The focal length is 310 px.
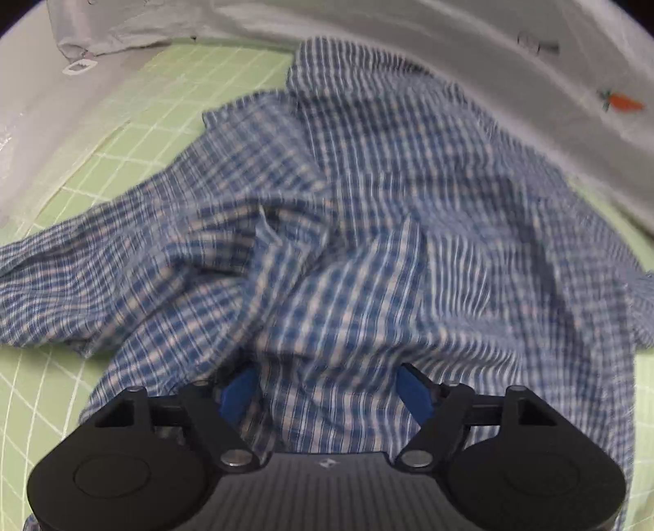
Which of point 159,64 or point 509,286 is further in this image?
point 159,64

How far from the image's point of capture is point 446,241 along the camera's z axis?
17.5 cm

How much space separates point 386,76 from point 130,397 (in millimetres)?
333

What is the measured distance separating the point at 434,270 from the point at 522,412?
0.103 meters

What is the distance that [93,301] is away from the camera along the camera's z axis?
169mm

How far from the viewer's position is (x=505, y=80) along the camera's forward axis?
0.814 ft

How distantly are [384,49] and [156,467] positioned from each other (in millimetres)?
430

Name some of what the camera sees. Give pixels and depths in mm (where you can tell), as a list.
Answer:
- blue checked shirt [368, 245]
- green grid mat [123, 123]: 245 mm

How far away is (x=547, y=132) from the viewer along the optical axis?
280 mm

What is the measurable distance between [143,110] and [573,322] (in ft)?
1.539

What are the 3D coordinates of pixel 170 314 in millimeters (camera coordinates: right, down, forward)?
(-74, 9, 136)

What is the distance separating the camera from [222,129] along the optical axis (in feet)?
0.698

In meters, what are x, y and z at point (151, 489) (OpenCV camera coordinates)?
(-0.034, 0.039, 0.044)

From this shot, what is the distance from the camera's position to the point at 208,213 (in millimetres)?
142

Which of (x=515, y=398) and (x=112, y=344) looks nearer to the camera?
(x=515, y=398)

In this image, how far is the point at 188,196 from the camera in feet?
0.690

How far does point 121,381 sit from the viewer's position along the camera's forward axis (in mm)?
122

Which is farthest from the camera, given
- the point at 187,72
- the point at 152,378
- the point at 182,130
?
the point at 187,72
